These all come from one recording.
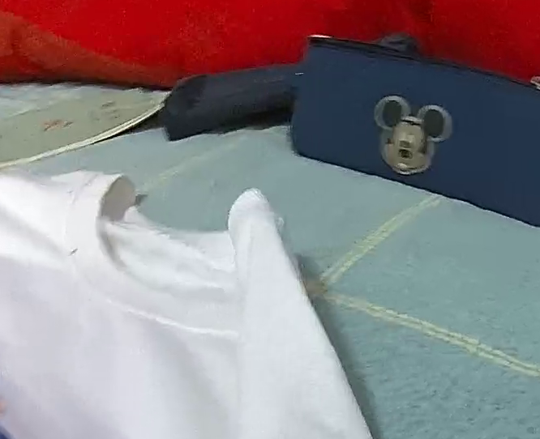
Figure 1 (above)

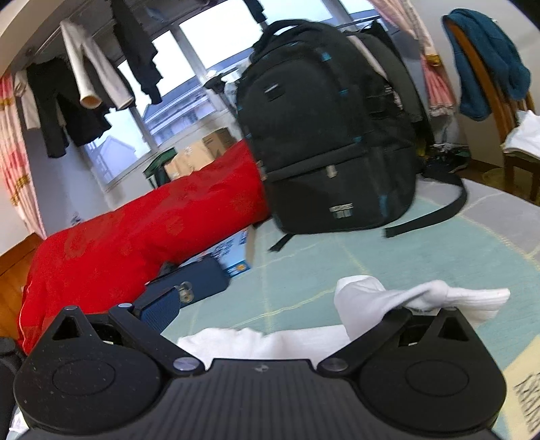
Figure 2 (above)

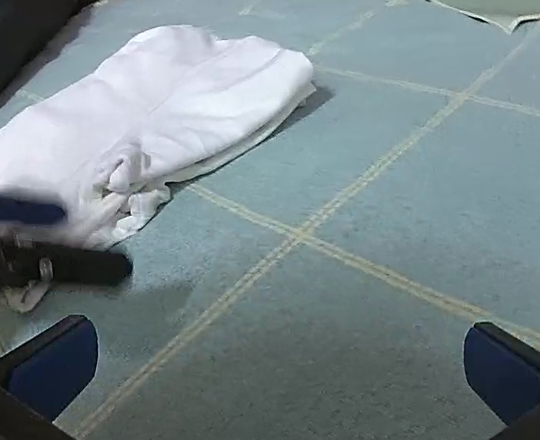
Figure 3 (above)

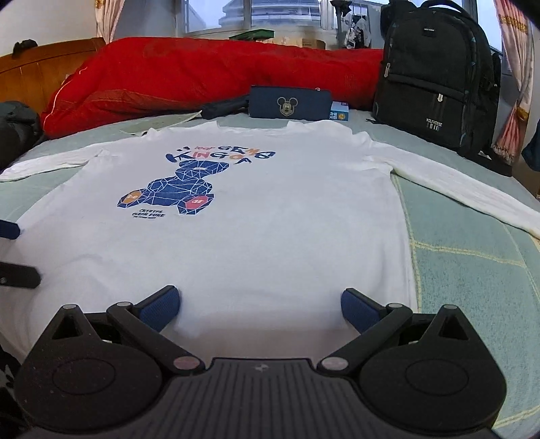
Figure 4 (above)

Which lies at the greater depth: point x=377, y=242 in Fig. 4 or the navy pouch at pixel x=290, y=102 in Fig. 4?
The navy pouch at pixel x=290, y=102 in Fig. 4
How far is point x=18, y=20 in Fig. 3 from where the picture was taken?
59.7cm
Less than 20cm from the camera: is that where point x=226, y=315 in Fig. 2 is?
Nope
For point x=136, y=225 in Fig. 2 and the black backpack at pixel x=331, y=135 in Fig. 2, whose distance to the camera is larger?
Point x=136, y=225 in Fig. 2
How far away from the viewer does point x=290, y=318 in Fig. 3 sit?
24.2cm
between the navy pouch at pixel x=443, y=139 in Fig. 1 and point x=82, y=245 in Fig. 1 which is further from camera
The navy pouch at pixel x=443, y=139 in Fig. 1
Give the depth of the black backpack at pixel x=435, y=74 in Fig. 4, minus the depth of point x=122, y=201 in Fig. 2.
-201.0cm
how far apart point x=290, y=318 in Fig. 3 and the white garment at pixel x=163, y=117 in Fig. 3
17.4cm
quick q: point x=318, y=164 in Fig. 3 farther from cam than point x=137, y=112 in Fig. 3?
Nope
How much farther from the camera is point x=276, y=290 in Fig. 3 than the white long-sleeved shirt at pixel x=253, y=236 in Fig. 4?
7.8cm
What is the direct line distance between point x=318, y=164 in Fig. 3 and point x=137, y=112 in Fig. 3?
13.4cm
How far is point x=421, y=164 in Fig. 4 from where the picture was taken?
30.5cm
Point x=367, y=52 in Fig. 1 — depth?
37.3cm
